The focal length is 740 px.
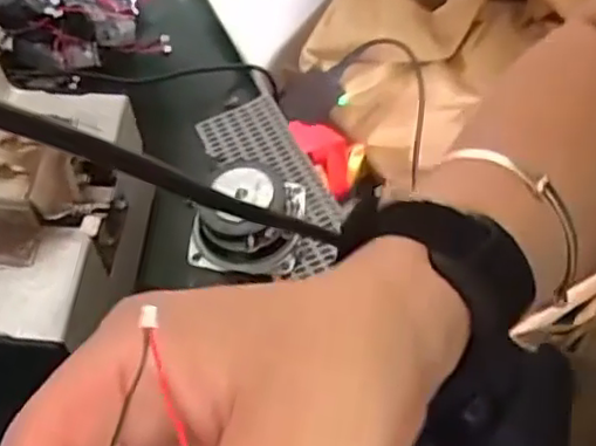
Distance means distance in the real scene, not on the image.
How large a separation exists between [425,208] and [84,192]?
0.496ft

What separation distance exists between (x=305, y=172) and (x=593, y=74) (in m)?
0.157

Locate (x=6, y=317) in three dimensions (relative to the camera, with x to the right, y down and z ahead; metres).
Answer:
(-0.108, 0.035, 0.270)

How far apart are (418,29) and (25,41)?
64.4cm

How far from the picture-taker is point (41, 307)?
0.893 ft

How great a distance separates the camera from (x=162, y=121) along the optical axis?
0.426 metres

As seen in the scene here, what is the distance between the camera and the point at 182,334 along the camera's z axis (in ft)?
0.548

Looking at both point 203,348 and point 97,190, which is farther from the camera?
point 97,190

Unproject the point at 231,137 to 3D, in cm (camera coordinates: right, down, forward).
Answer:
(-3.8, -4.9, 41.7)

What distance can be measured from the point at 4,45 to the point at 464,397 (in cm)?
35.1

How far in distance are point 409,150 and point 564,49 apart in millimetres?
666

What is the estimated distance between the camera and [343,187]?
92.1 centimetres

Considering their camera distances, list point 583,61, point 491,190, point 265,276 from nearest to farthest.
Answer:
point 491,190 → point 583,61 → point 265,276

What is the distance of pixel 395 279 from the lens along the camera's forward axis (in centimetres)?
20.3

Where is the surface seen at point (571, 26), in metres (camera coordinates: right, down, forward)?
(0.115, -0.083, 0.315)

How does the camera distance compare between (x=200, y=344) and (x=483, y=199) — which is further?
(x=483, y=199)

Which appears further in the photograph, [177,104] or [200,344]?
[177,104]

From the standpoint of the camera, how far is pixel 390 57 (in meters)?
0.944

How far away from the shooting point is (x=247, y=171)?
14.39 inches

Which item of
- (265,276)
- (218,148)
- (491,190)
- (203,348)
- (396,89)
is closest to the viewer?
(203,348)

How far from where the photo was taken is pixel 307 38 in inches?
38.56

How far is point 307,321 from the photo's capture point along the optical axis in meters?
0.178

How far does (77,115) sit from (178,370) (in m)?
0.190
